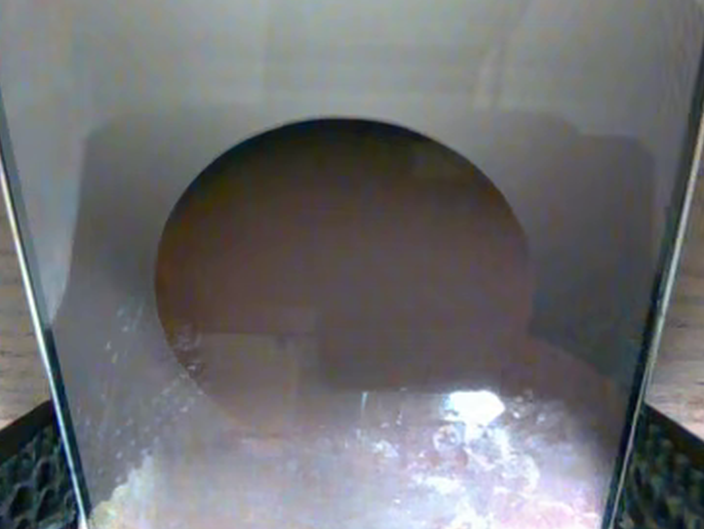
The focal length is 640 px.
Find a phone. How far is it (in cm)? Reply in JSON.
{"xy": [348, 71], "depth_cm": 7.1}
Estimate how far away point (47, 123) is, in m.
0.074
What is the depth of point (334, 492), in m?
0.091
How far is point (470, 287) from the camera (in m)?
0.080
